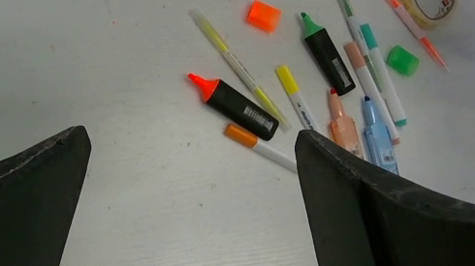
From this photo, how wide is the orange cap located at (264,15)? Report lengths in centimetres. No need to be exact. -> 3
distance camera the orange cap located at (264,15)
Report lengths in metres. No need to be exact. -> 0.40
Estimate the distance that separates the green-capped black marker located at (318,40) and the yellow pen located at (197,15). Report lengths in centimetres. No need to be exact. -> 13
